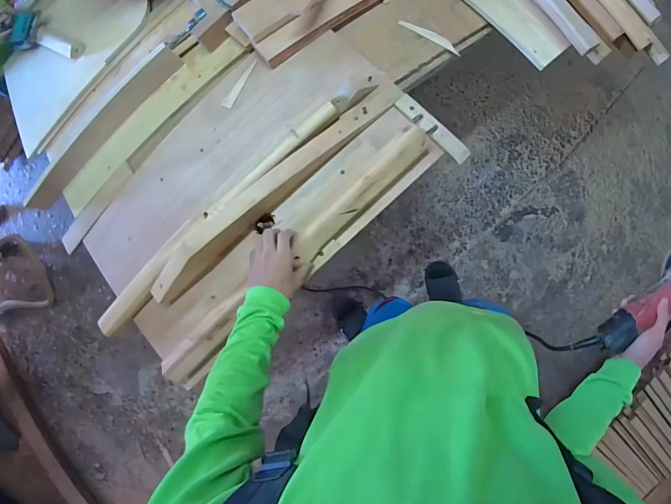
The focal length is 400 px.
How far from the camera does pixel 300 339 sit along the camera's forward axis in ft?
4.943

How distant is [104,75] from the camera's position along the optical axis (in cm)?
79.9

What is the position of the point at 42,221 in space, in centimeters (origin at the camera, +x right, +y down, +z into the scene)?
(-161.9, -16.8, 174.3)

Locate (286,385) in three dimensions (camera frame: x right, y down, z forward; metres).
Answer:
(-0.198, 0.530, 1.515)

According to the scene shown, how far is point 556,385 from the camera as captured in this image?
4.646 ft

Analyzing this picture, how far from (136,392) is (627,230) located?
228.1cm

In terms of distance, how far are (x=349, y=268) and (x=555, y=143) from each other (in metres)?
0.975

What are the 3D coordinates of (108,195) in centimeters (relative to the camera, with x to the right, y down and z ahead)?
(-51.4, -12.8, 78.7)

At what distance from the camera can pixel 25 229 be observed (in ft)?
5.783

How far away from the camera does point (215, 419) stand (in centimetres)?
41.4

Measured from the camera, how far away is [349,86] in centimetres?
68.3

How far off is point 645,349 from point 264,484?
1.758 ft

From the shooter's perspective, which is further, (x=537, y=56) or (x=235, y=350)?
(x=537, y=56)

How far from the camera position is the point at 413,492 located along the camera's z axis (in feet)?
0.734

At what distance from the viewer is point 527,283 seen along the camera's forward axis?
1358 millimetres

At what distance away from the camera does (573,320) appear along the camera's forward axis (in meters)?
1.322

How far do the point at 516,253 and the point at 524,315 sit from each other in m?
0.245

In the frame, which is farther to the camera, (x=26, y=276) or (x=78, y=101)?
(x=26, y=276)

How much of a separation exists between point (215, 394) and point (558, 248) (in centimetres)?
134.9

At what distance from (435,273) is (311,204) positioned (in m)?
0.826

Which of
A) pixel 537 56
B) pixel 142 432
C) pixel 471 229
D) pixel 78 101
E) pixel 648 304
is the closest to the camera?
pixel 648 304

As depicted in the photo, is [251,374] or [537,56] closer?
[251,374]

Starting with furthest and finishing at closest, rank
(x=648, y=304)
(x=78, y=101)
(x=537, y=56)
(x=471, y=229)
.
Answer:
(x=471, y=229) > (x=78, y=101) > (x=537, y=56) > (x=648, y=304)
